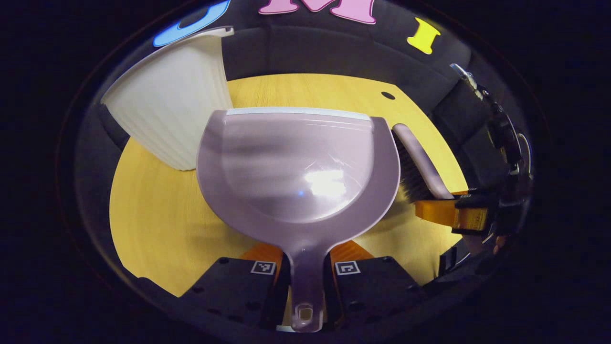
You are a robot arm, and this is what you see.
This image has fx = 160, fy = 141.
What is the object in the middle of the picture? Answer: It is a pale purple dustpan.
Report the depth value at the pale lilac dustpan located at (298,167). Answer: Approx. 155 mm
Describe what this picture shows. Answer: A gripper holds a pale purple dustpan by its handle above a light wooden table, with a white ribbed object on the left, a brush held by another gripper on the right, and colourful letters on a dark panel behind.
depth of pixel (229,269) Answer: Approx. 63 mm
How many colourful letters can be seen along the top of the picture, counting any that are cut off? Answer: Three letters.
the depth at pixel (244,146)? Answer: Approx. 153 mm
